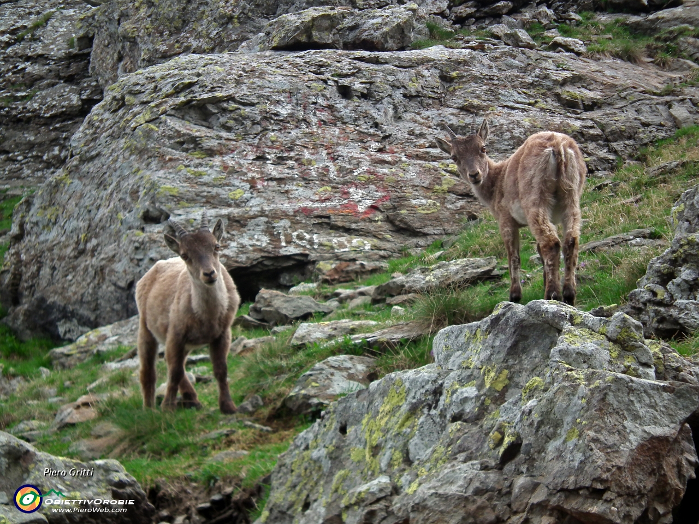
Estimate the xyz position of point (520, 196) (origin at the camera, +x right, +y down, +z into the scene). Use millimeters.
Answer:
(2293, -884, 8594)

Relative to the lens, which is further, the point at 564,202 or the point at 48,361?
the point at 48,361

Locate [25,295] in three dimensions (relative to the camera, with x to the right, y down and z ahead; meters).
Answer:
(-7.75, 0.80, 15.31)

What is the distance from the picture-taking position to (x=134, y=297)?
12977mm

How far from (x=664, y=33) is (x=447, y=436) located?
21819mm

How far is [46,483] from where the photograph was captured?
438 centimetres

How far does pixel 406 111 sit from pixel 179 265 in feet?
29.3

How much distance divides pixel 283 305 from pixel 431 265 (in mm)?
2759

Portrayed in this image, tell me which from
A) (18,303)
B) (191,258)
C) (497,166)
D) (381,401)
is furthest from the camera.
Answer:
(18,303)

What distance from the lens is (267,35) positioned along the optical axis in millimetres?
18125

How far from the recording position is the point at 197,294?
7812mm

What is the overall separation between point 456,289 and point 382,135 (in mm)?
8024

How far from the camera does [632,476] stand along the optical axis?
8.52 feet

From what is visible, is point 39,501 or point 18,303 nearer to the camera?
point 39,501

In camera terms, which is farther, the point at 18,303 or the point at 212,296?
the point at 18,303

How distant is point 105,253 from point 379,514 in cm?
1172

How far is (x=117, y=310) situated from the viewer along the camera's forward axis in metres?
13.3

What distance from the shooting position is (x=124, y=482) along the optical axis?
475cm

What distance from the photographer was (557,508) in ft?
8.64

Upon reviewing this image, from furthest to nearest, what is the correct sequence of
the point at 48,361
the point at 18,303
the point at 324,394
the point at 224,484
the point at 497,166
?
the point at 18,303 → the point at 48,361 → the point at 497,166 → the point at 324,394 → the point at 224,484

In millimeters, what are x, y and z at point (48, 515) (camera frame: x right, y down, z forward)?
(-1977, 1665, 4199)

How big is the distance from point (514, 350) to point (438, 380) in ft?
1.69

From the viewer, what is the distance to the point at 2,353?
14188mm
